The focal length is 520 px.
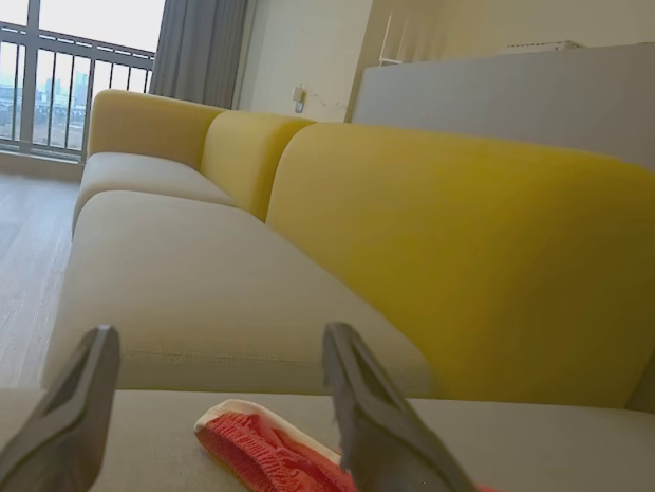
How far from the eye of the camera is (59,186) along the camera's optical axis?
2.714m

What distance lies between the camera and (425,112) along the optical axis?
4.946 ft

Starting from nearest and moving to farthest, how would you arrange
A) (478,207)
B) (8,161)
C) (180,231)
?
1. (478,207)
2. (180,231)
3. (8,161)

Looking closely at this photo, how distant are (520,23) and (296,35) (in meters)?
1.080

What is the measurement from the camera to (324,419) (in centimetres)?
48.6

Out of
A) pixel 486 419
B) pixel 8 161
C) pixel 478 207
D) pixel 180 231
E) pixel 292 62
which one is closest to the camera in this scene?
pixel 486 419

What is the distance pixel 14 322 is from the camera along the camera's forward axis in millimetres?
1190

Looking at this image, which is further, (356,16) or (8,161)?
(8,161)

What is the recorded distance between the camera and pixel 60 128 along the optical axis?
117.88 inches

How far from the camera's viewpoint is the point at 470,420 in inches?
21.96

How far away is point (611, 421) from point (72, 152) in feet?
10.399

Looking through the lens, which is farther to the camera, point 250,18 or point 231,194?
point 250,18

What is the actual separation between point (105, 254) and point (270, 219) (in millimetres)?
739

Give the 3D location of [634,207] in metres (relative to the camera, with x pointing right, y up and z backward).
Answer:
(0.399, 0.050, -0.778)

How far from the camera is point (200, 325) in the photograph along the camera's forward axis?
69.6cm

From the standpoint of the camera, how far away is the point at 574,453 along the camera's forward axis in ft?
1.786

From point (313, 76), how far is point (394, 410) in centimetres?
221.2

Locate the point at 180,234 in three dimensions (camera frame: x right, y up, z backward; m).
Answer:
(-0.323, 0.027, -1.105)

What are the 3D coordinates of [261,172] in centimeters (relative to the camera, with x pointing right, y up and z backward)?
(-21.8, 24.0, -169.7)

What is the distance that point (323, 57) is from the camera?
210.7cm

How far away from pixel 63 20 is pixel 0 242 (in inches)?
71.56

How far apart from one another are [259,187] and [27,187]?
1.637 m
